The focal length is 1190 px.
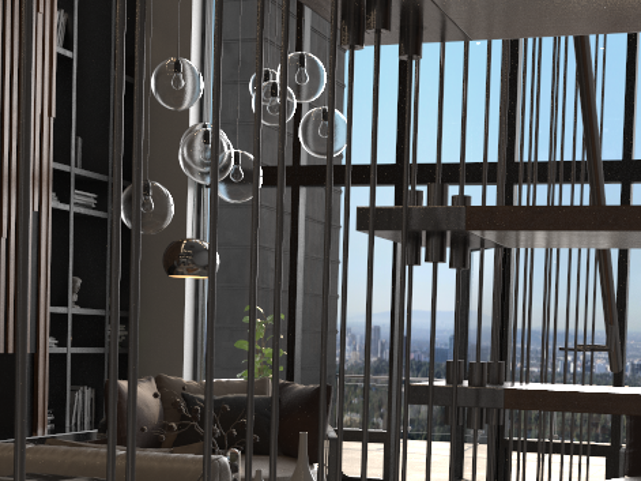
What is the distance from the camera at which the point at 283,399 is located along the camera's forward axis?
25.1ft

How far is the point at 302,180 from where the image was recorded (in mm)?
9496

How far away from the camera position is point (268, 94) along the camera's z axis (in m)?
5.14

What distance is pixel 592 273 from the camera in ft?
28.5

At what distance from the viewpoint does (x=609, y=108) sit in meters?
8.77

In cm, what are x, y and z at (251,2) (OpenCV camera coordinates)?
(-54, -188, 991)

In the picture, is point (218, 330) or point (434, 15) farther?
point (218, 330)

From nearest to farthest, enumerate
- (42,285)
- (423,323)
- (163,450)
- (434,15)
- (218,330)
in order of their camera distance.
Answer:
1. (434,15)
2. (163,450)
3. (42,285)
4. (218,330)
5. (423,323)

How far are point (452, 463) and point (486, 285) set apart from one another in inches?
305

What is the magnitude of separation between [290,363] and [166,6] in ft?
9.86

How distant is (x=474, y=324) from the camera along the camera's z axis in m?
9.45

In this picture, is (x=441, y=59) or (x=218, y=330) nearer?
(x=441, y=59)

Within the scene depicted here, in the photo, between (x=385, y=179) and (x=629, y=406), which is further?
(x=385, y=179)

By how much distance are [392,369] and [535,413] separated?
3.75 ft

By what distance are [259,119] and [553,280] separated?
7.89 m

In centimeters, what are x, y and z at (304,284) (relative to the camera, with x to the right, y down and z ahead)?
(-13, 35, 953)

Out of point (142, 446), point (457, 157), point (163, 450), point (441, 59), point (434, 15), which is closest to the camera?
point (434, 15)

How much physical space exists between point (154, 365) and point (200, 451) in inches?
240

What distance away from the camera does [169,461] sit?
3.46 m

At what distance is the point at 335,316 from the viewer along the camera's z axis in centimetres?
941

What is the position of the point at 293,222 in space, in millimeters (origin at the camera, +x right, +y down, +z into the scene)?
(-210, -129, 9497)

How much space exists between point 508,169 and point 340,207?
138cm

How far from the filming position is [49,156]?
839 centimetres
